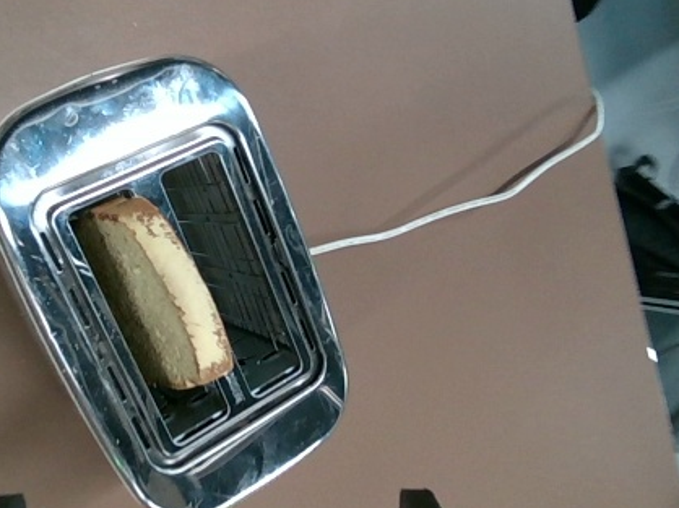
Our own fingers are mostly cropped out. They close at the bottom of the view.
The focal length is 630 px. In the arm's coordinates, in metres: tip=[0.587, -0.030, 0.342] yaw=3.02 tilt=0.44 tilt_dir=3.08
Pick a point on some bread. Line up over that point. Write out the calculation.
Bread: pixel (143, 266)
Where the gripper would land: (87, 365)
Offset right in the image ≈ 0.026 m
Offset up in the image ≈ 0.050 m
Image right, in the arm's axes = (cos(yaw), sin(yaw)) = (cos(3.02), sin(3.02)) = (-0.993, 0.121)
Image up, in the arm's axes = (-sin(yaw), cos(yaw)) = (-0.121, -0.993)
Move = offset right · image right + offset up · image up = 0.026 · (-0.993, 0.121) + 0.050 · (-0.121, -0.993) = (-0.032, -0.047) m
New position = tip + move = (0.587, -0.030) + (-0.032, -0.047) = (0.555, -0.077) m
Distance to move = √((-0.032)² + (-0.047)²) = 0.057 m
Already lined up (within 0.02 m)? 0.057 ≥ 0.02, so no
